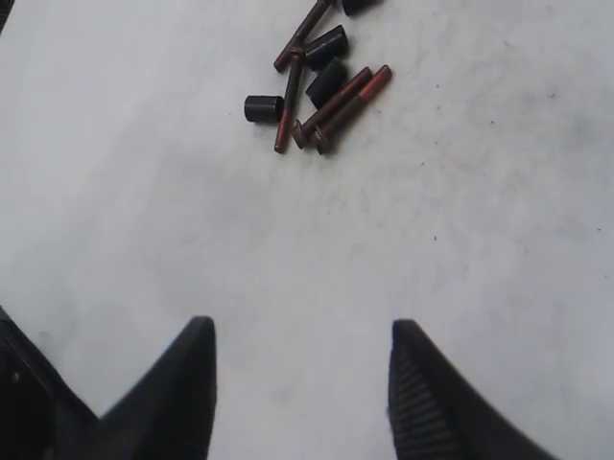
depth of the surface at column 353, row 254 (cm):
30.8
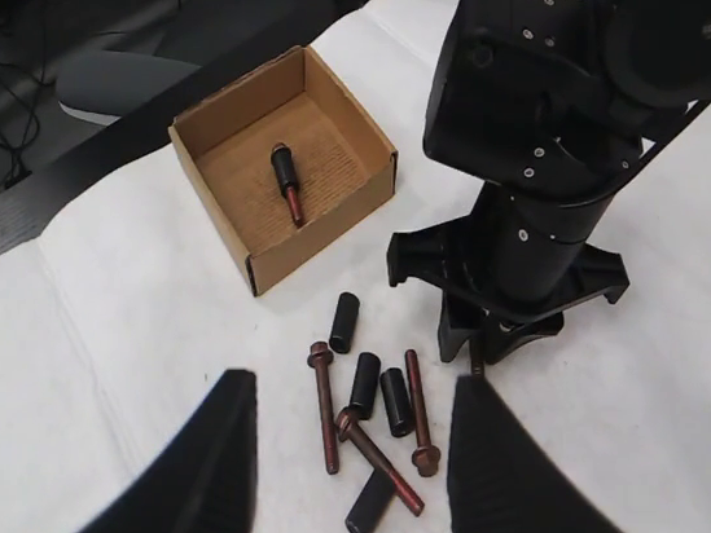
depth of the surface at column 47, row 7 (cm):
178.2
